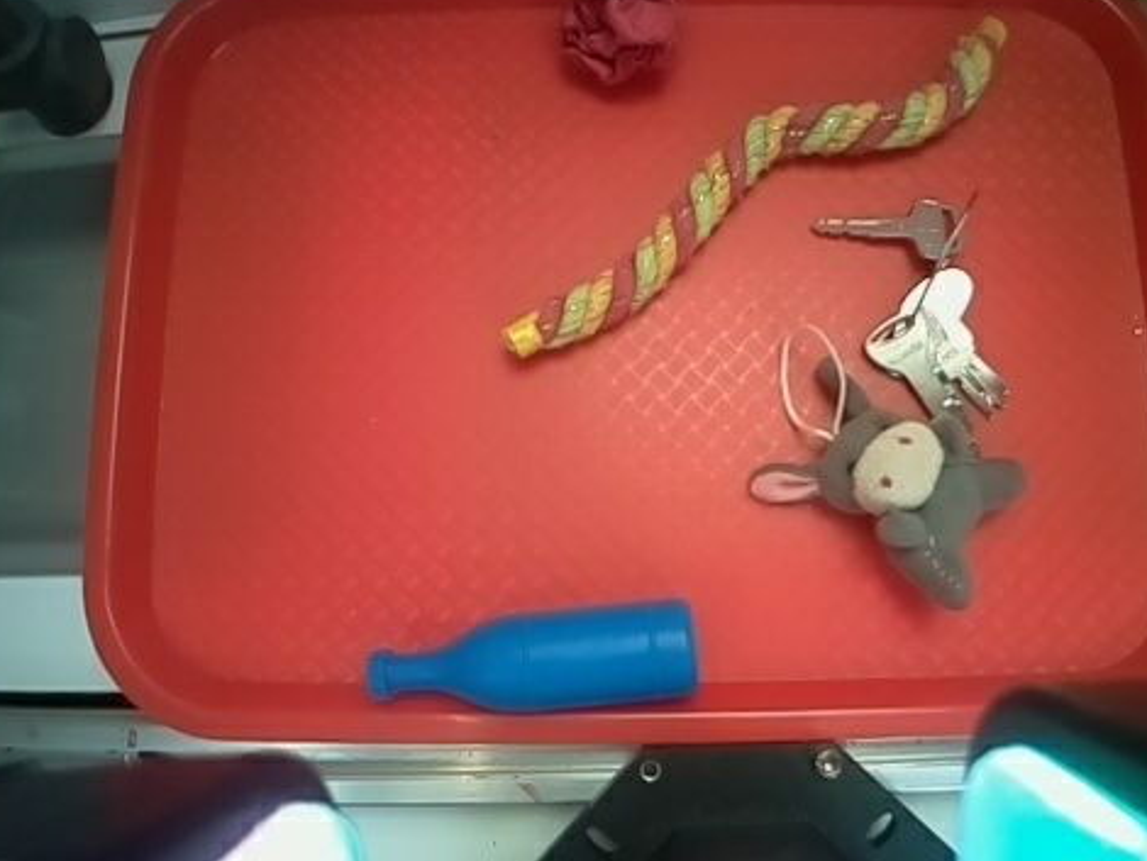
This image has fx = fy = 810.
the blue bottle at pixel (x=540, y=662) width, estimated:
3.1 cm
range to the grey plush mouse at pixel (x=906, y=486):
25.9 cm
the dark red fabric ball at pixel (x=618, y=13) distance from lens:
28.5 cm
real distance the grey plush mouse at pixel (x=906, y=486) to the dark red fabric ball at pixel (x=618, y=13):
19.7 cm
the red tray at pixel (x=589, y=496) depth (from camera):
29.1 cm
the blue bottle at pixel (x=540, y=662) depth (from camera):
25.8 cm
